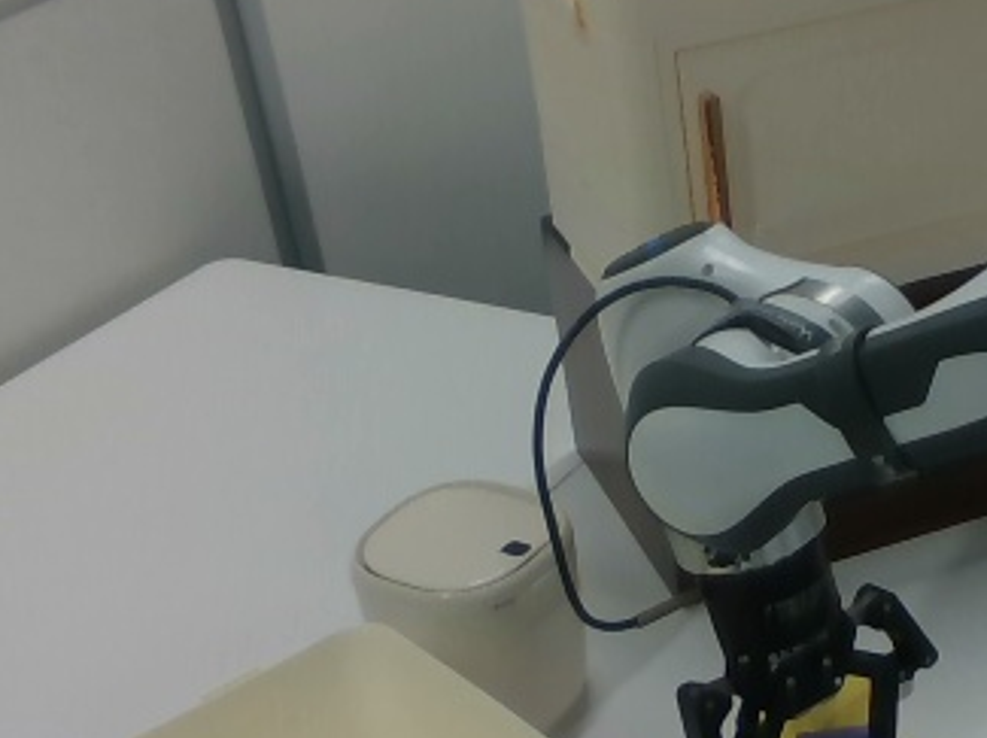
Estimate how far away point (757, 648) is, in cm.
101.7
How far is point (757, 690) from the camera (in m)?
1.038
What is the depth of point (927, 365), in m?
0.769
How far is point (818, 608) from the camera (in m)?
1.017
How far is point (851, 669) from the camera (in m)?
1.059
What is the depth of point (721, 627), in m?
1.026
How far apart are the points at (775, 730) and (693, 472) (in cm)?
25.1
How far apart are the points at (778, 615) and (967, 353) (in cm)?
28.8
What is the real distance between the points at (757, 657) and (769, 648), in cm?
2.1
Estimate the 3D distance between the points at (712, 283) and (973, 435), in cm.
21.0
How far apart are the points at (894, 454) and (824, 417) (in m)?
0.034
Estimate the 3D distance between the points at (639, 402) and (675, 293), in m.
0.099
